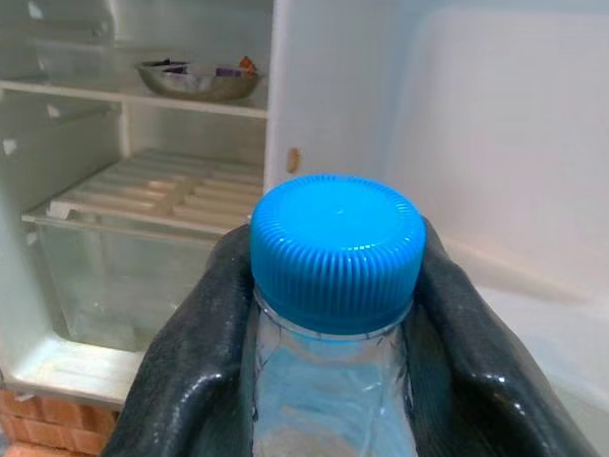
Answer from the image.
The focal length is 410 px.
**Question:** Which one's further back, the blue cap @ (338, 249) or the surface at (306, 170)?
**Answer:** The more distant is the surface at (306, 170).

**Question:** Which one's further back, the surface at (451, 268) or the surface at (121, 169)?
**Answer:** The more distant is the surface at (121, 169).

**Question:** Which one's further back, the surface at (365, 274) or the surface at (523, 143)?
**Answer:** The more distant is the surface at (523, 143).

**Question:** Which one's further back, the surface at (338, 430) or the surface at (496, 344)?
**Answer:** The more distant is the surface at (338, 430).

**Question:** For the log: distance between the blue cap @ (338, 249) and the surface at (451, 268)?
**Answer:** The distance is about 2.4 centimetres.

